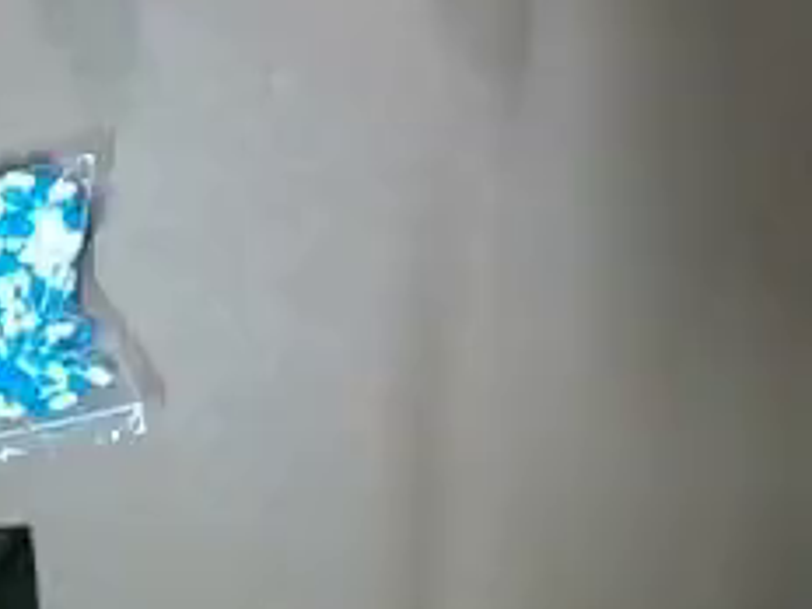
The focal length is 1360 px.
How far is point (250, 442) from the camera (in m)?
0.638
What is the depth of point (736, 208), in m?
0.632
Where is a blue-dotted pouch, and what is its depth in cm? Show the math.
Pixel: (33, 372)
Endpoints: (0, 170), (46, 439)
Apparent size = √((46 − 0)² + (439 − 170)²) = 273 px
Actual size ≈ 13.0 cm
Distance from the camera = focal length × actual size / apparent size = 1360 × 13.0 / 273 = 64.8 cm
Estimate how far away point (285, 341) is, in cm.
63.1
